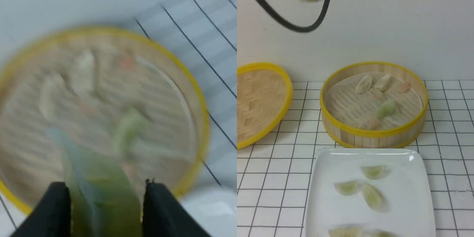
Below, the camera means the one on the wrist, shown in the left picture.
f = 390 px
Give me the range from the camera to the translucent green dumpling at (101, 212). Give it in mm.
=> Approximately 101 millimeters.
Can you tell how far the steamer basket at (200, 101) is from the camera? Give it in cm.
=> Approximately 45.3 centimeters.
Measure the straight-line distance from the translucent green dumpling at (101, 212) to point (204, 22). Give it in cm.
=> Approximately 51.7 centimeters.
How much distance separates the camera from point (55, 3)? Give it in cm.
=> Approximately 40.5 centimeters.
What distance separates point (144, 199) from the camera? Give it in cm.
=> Approximately 10.8 centimeters.
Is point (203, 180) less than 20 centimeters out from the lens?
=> Nope.
